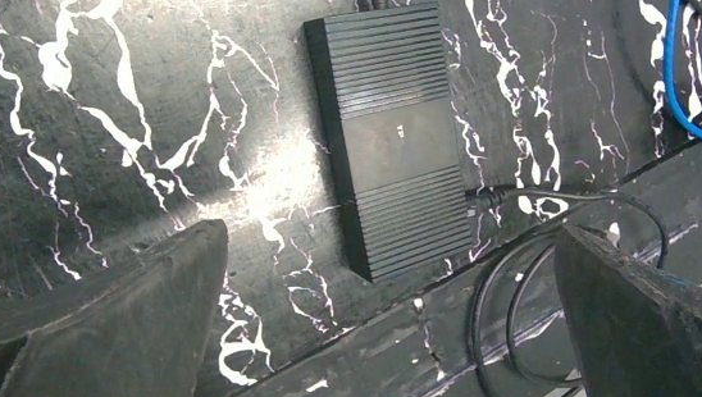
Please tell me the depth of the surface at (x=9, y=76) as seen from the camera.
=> About 0.243 meters.
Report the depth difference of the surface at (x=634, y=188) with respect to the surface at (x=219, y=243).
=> About 0.248 meters.
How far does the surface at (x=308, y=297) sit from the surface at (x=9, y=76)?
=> About 0.176 meters.
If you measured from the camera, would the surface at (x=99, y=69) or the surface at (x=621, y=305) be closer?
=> The surface at (x=621, y=305).
